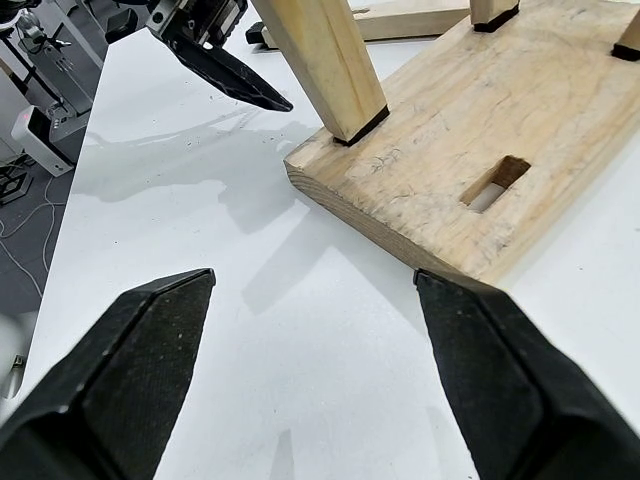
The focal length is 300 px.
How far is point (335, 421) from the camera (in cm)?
13.0
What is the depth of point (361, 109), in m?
0.177
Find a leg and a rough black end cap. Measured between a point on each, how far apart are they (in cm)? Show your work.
Leg: pixel (316, 35), depth ≈ 14.6 cm
Rough black end cap: pixel (490, 27), depth ≈ 20.6 cm
Difference in the image plane ≈ 12.9 cm
Depth difference = 20.6 - 14.6 = 6.0 cm
Distance = √(difference in the image plane² + depth difference²) = √(12.9² + 6.0²) = 14.2 cm
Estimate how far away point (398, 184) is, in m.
0.158
